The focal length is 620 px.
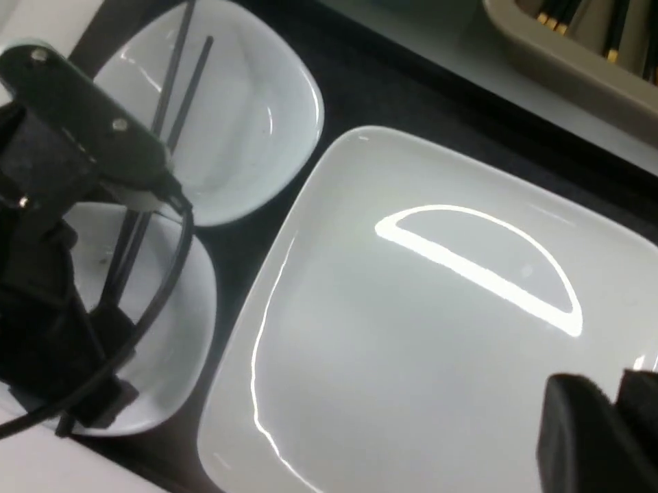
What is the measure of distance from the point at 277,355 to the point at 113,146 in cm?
16.8

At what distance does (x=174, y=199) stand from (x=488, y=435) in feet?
0.755

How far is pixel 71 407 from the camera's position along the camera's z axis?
261mm

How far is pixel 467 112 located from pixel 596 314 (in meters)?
0.153

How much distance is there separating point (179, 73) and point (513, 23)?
0.667 ft

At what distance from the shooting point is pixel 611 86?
0.316m

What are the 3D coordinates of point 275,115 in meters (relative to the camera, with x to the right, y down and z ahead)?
(-0.033, -0.082, 0.393)

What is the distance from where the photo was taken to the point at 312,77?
38.4 centimetres

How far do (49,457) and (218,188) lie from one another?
0.185 metres

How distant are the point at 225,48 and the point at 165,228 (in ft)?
0.390

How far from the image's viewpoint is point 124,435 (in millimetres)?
354

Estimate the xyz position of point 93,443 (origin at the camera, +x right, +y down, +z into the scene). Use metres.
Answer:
(-0.137, 0.116, 0.377)

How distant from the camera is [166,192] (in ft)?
0.878

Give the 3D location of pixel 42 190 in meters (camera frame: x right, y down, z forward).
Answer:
(-0.107, -0.021, 0.245)

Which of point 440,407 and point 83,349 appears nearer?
point 83,349

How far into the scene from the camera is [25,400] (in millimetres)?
260

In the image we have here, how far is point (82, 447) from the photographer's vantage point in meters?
0.377

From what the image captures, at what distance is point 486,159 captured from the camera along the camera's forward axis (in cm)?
39.6

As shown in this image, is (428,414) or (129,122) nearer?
(129,122)

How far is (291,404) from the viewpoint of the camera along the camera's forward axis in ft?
1.218

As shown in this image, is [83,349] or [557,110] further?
[557,110]
